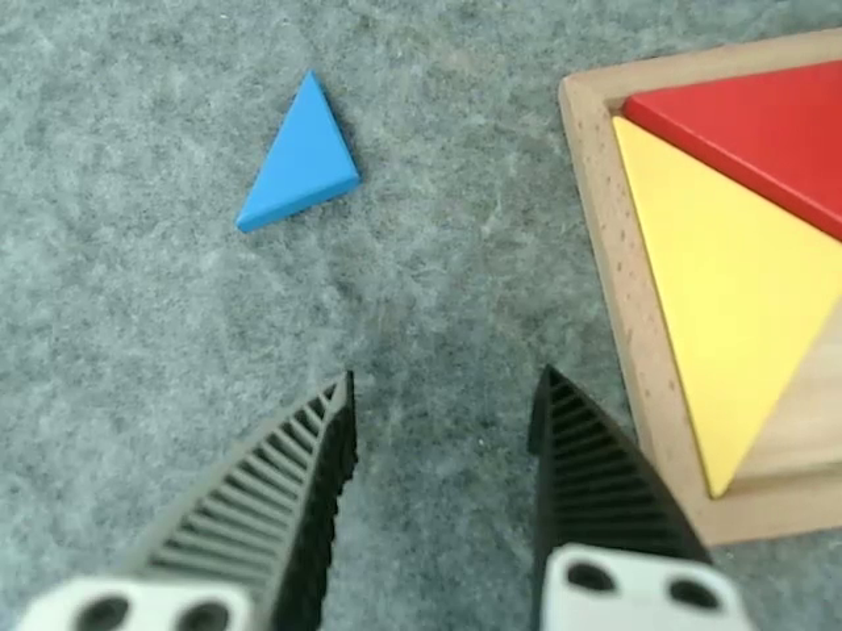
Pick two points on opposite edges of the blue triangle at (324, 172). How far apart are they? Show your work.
Physical size ≈ 2.4 cm
Edges: (269, 147), (354, 186)
Size in pixels = sqrt((354 - 269)^2 + (186 - 147)^2) = 94 px
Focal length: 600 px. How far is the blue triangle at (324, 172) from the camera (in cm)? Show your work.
Distance = focal length * physical size / size in pixels = 600 * 2.4 / 94 = 15.3 cm
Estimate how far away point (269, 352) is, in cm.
14.9
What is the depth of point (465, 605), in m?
0.137
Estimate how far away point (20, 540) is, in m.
0.146
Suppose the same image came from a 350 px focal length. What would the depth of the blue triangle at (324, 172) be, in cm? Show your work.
Distance = focal length * physical size / size in pixels = 350 * 2.4 / 94 = 8.9 cm
